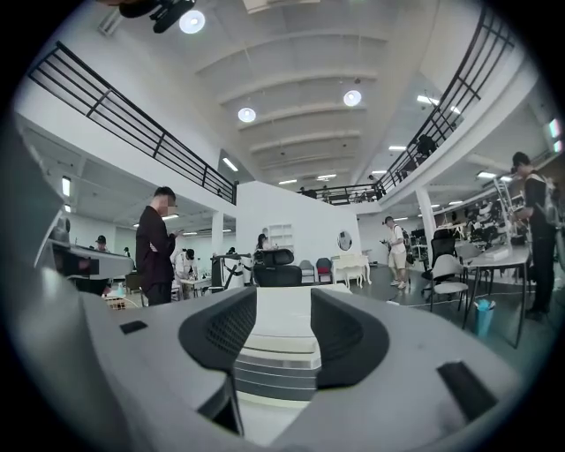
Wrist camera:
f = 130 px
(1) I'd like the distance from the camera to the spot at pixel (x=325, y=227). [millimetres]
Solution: The camera is 3970 mm from the spot at pixel (x=325, y=227).
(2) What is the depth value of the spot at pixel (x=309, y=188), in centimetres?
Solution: 946.6 cm.
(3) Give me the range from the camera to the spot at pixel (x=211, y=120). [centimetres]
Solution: Maybe 358.5 cm.
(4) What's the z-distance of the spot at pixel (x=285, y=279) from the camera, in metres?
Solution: 1.129 m or so.
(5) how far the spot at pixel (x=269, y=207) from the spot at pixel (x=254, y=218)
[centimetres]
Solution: About 64.7 cm, straight-line.
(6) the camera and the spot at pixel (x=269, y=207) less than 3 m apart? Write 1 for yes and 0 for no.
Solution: 0
